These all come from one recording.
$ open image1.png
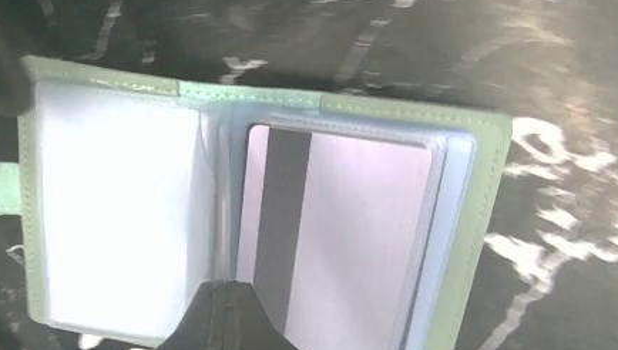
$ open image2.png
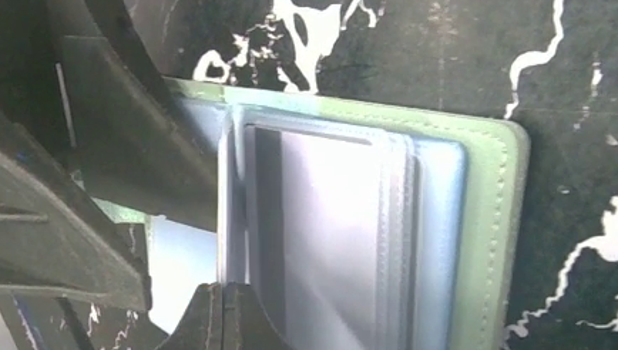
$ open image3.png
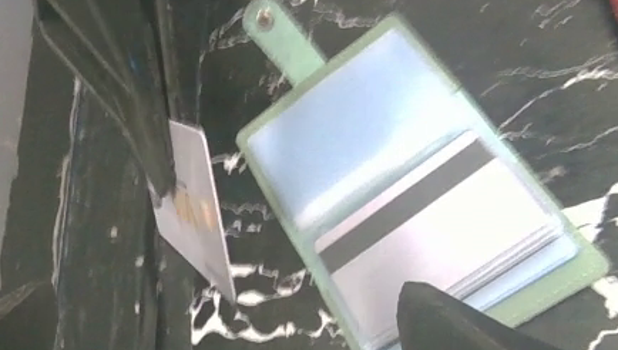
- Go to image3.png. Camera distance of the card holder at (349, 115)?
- 307 millimetres
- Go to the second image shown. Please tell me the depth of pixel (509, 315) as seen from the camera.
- 136 millimetres
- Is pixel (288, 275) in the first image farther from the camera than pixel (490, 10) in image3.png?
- No
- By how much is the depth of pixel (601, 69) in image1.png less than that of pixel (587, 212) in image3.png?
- 59 millimetres
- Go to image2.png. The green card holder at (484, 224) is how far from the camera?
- 117 millimetres
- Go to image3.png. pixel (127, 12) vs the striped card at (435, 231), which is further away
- The striped card at (435, 231)
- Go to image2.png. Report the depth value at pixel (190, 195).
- 198 millimetres
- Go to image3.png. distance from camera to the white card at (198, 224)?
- 203 millimetres
